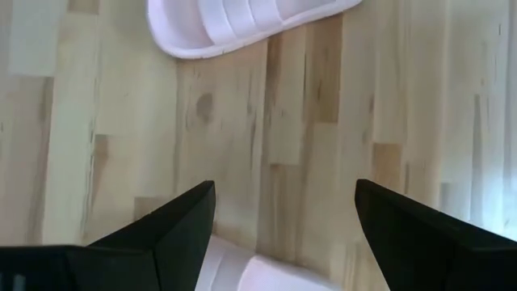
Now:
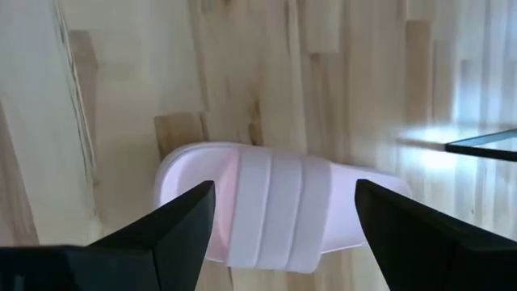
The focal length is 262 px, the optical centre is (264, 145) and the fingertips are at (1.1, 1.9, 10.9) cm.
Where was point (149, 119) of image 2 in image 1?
[132, 197]
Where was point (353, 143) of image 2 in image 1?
[305, 241]
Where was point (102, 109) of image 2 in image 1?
[103, 186]
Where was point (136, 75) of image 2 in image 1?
[131, 166]
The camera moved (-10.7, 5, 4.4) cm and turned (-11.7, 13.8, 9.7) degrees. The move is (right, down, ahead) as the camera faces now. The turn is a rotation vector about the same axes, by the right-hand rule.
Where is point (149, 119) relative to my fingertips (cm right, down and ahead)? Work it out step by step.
Match in image 1: (132, 197)
Lens distortion: small
Corrected for the turn = (132, 197) rotated by (11.7, -13.8, -9.7) degrees = (55, 177)
Disparity in x = 55 - 149 = -94 px
Pixels from centre = 55 - 264 = -209 px
Depth = (focal length * move right - pixels from centre * move ahead) / disparity = (262 * (-10.7) - (-209) * 4.4) / (-94) = (-2803.4 - (-919.6)) / (-94) = -1883.8 / (-94) = 20.0 cm
Right of the camera: about -8.9 cm
Down from the camera: about -2.1 cm
From the fingertips = (right, down, depth) - fingertips = (-8.9, -2.1, 20.0) - (1.1, 1.9, 10.9) = (-10.0, -4.0, 9.1) cm
If I closed now, would that point be between the fingertips? no
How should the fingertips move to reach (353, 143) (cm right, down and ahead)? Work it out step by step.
Match in image 1: (305, 241)
Lens distortion: small
Corrected for the turn = (305, 241) rotated by (11.7, -13.8, -9.7) degrees = (251, 180)
Disparity in x = 251 - 353 = -102 px
Pixels from centre = 251 - 264 = -13 px
Depth = (focal length * move right - pixels from centre * move ahead) / disparity = (262 * (-10.7) - (-13) * 4.4) / (-102) = (-2803.4 - (-57.2)) / (-102) = -2746.2 / (-102) = 26.9 cm
Right of the camera = (x - centre x) * depth / focal length = (353 - 264) * 26.9 / 262 = 9.1 cm
Down from the camera = (y - centre y) * depth / focal length = (143 - 145) * 26.9 / 262 = -0.2 cm
From the fingertips = (right, down, depth) - fingertips = (9.1, -0.2, 26.9) - (1.1, 1.9, 10.9) = (8.0, -2.1, 16.0) cm
If I closed now, would that point be between the fingertips? no
